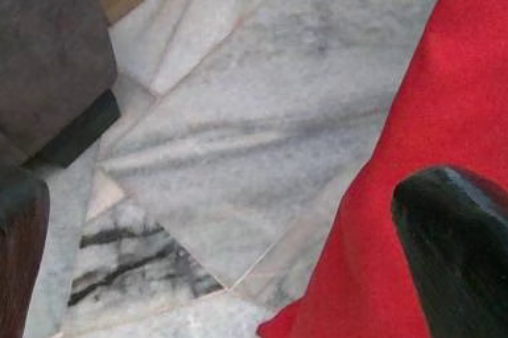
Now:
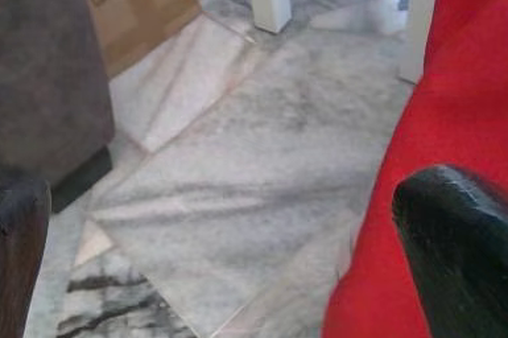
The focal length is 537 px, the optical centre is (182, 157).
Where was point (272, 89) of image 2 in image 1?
[288, 15]
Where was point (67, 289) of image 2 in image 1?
[80, 245]
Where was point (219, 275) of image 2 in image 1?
[242, 217]
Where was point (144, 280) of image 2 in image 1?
[160, 229]
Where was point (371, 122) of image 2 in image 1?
[401, 38]
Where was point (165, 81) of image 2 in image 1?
[172, 19]
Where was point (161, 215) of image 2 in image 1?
[175, 160]
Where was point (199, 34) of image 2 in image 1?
out of view
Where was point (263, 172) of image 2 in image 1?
[283, 104]
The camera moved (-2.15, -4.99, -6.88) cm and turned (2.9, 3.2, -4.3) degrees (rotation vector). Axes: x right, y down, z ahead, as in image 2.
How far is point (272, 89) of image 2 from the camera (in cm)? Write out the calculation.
Match in image 1: (288, 15)
Lens distortion: small
Without the rotation = (288, 15) rotated by (-2.9, -3.2, 4.3) degrees = (265, 52)
Shift in y = 52 - 89 = -37 px
Pixels from centre = 52 - 157 = -105 px
Depth = (focal length * move down - pixels from centre * move ahead) / shift = (537 * (-4.99) - (-105) * (-6.88)) / (-37) = (-2679.63 - 722.4) / (-37) = -3402.03 / (-37) = 91.9 cm
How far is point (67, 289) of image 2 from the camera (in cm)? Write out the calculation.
Match in image 1: (80, 245)
Lens distortion: small
Without the rotation = (80, 245) rotated by (-2.9, -3.2, 4.3) degrees = (40, 265)
Shift in x = 40 - 67 = -27 px
Pixels from centre = 40 - 182 = -142 px
Depth = (focal length * move right - pixels from centre * move ahead) / shift = (537 * (-2.15) - (-142) * (-6.88)) / (-27) = (-1154.55 - 976.96) / (-27) = -2131.51 / (-27) = 78.9 cm
